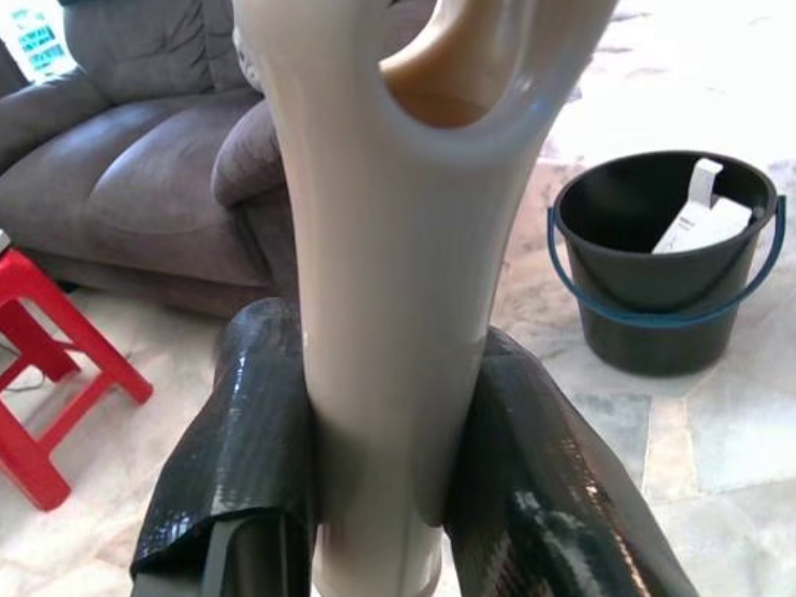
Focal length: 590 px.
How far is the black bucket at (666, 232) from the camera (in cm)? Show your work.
Physical size ≈ 33.6 cm
Edges: (666, 152), (666, 374)
Size in pixels = 374 - 152 = 222 px
Distance from the camera = focal length * physical size / size in pixels = 590 * 33.6 / 222 = 89.3 cm
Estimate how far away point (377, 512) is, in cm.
7.8
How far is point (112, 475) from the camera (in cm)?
110.2
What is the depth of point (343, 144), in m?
0.063
